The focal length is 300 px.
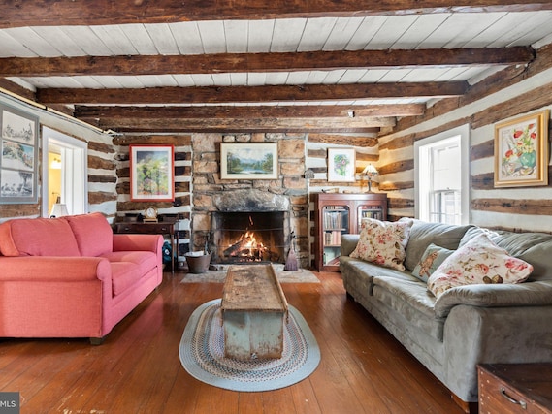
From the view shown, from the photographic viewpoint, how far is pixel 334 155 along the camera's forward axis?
5.19 meters

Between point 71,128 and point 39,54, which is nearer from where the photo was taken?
point 39,54

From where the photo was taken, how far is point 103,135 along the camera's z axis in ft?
15.1

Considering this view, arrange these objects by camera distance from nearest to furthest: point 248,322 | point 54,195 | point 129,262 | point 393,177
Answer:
point 248,322 → point 129,262 → point 393,177 → point 54,195

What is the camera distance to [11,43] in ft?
7.25

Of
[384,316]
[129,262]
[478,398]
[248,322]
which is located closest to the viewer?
[478,398]

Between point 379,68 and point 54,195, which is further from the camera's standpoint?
point 54,195

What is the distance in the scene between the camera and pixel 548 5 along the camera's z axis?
1695mm

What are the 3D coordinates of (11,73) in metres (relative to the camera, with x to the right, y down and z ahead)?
(-2.21, -1.12, 2.41)

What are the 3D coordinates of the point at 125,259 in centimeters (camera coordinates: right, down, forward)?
(-166, 58, 324)

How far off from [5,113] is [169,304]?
2.43 metres

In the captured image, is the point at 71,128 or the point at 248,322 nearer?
the point at 248,322

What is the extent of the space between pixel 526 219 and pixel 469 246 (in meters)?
0.70

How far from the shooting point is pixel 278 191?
5.09m

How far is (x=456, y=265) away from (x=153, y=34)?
9.15 ft

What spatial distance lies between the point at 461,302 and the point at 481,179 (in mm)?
1865

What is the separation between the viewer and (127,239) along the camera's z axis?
377cm

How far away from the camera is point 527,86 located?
2585 mm

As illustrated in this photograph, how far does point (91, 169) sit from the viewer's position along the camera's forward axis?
14.0 feet

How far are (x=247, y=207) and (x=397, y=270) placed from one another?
8.58ft

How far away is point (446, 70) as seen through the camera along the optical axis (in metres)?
3.01

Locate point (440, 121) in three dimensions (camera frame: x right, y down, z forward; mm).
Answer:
(1983, -1031, 3725)

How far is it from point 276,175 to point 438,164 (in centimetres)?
235
